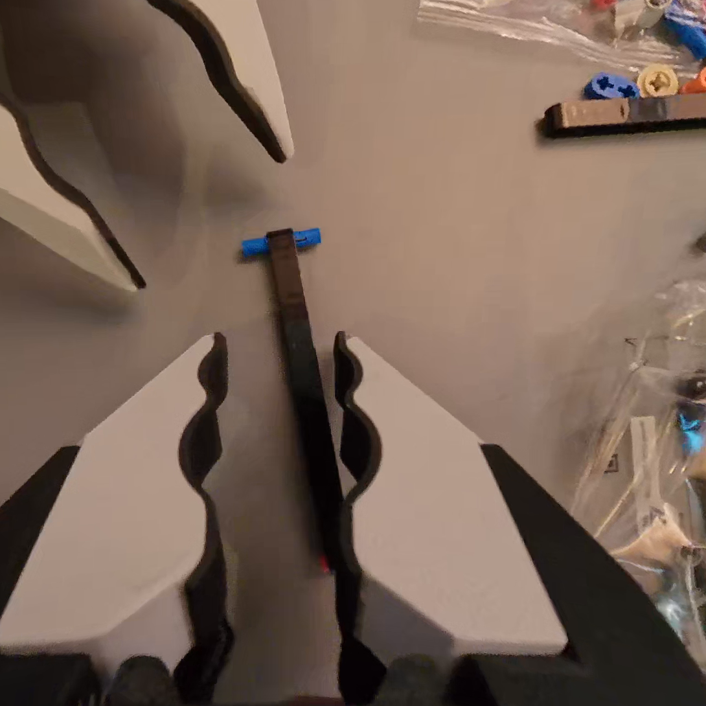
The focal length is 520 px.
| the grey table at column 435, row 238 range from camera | 0.17 metres |
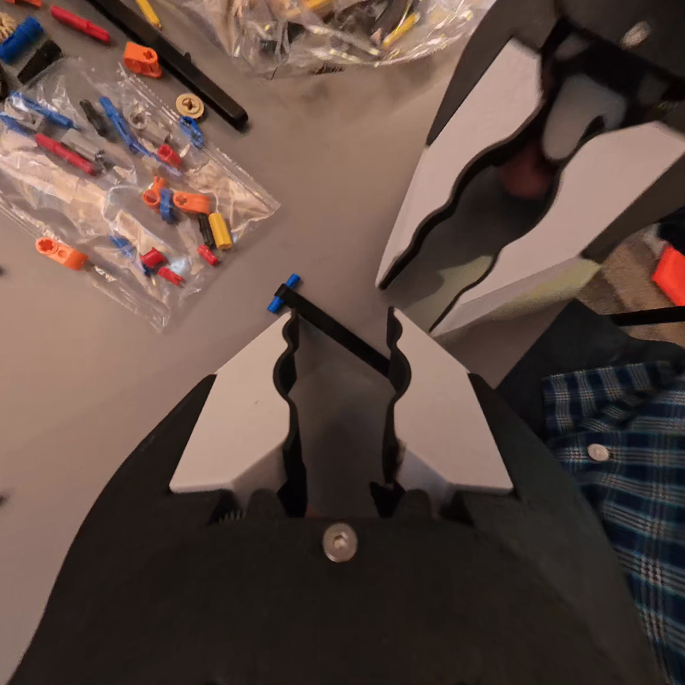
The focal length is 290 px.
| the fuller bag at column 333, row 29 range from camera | 0.17 metres |
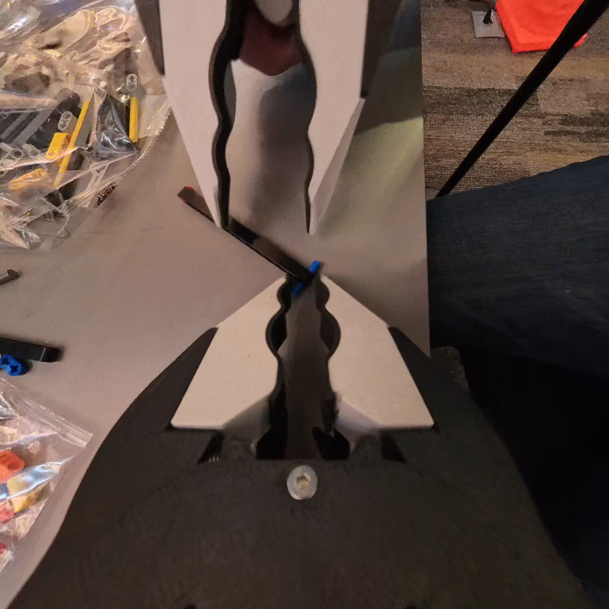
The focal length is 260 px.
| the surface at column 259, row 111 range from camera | 0.18 metres |
